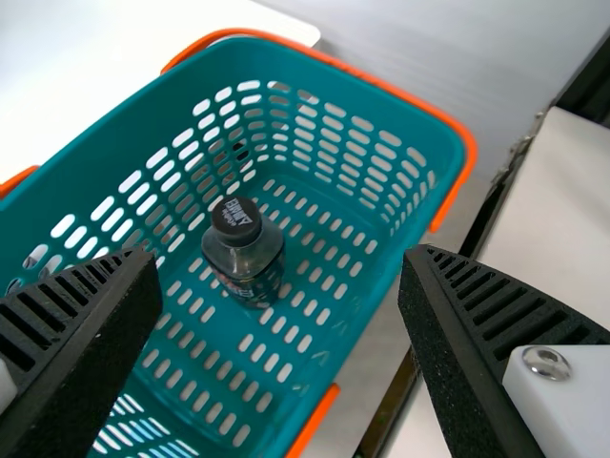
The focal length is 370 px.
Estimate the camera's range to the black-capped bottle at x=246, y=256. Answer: 312 mm
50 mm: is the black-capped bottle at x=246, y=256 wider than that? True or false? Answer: true
